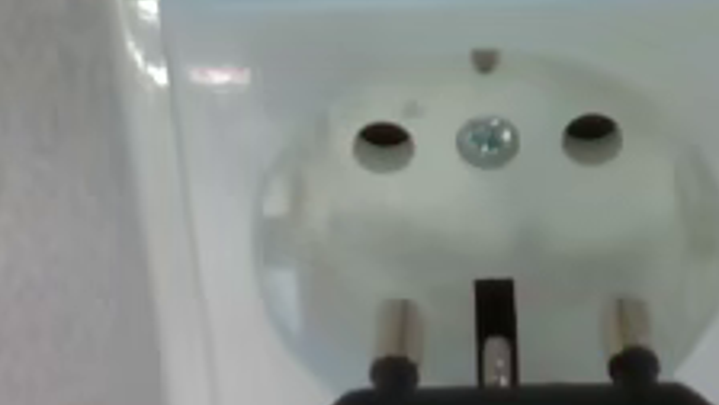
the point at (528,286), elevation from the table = 0.034 m
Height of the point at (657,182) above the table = 0.038 m
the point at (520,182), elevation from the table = 0.032 m
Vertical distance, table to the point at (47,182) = 0.000 m
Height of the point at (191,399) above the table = 0.048 m
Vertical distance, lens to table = 0.182 m
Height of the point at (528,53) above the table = 0.047 m
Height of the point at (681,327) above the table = 0.047 m
